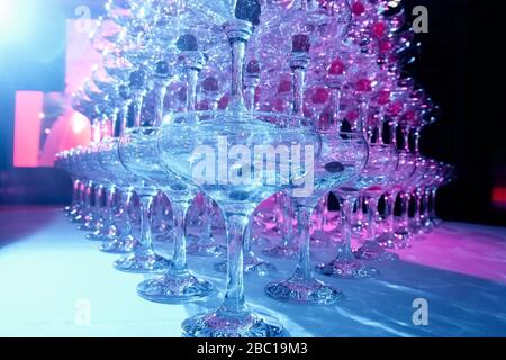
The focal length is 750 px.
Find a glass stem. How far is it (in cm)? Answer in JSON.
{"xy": [235, 267], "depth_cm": 47.5}
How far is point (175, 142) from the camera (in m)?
0.44
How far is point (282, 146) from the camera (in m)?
0.43
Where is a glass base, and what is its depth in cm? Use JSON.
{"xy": [232, 326], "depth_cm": 47.0}
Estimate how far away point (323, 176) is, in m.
0.58
